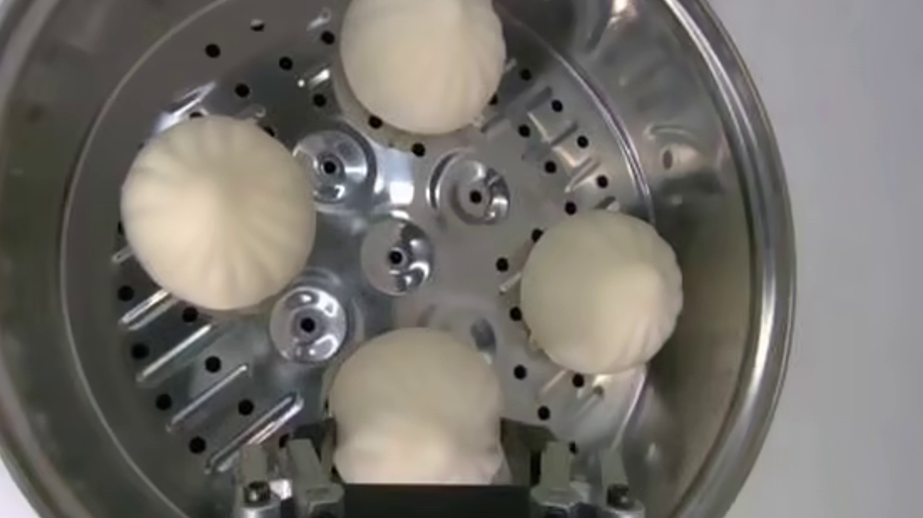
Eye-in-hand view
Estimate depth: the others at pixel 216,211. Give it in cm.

That's 19.8 cm.

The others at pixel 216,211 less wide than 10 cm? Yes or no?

yes

